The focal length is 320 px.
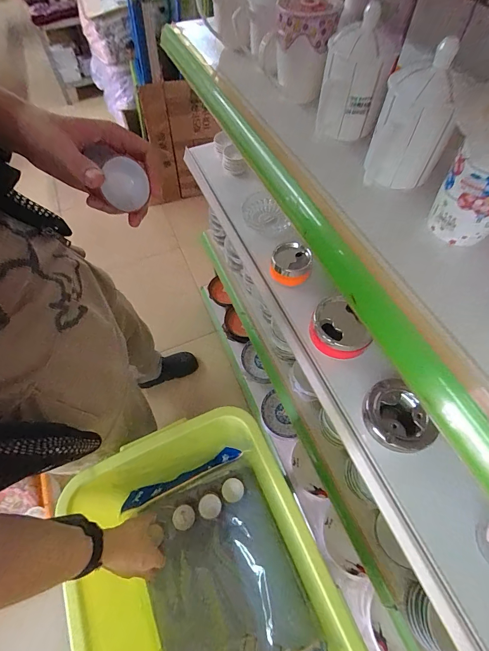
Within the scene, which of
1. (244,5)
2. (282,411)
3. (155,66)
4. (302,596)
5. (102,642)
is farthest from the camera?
(155,66)

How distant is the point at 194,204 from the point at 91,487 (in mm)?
1756

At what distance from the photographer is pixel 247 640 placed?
605 mm

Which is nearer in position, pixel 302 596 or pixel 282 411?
pixel 302 596

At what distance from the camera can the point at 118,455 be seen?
581mm

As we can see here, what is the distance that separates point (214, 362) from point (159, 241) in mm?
814

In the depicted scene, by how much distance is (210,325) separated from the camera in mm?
1581

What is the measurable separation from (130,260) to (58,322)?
5.079 feet

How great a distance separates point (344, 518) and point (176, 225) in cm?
164.3

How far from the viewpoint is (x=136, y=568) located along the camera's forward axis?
54.3 centimetres

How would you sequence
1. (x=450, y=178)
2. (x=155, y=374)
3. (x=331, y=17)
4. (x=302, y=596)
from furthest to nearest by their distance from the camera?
(x=155, y=374), (x=302, y=596), (x=331, y=17), (x=450, y=178)

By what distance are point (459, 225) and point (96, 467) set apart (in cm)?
65.1

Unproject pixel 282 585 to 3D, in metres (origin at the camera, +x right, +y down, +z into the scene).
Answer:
(0.078, 0.537, 0.657)

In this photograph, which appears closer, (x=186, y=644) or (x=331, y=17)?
(x=331, y=17)

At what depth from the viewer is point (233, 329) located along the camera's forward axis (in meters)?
1.31

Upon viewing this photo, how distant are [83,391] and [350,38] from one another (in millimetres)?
581

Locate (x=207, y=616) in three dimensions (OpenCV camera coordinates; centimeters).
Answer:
(-7.5, 58.2, 63.3)

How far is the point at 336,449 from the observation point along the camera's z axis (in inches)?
30.45

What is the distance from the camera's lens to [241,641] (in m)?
0.60

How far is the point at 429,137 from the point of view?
0.36m

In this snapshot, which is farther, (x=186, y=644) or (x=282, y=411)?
(x=282, y=411)

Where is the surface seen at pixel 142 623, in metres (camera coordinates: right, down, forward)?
(-0.201, 0.587, 0.625)

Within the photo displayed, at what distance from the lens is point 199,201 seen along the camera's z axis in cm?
197.2
